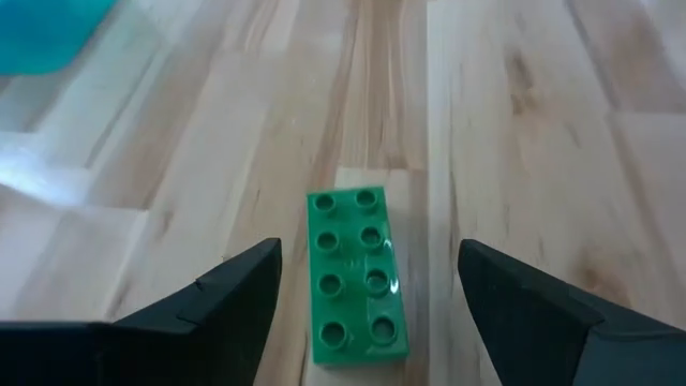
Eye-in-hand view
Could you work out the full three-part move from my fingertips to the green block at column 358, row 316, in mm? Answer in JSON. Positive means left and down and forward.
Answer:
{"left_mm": 6, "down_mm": 21, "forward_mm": -3}
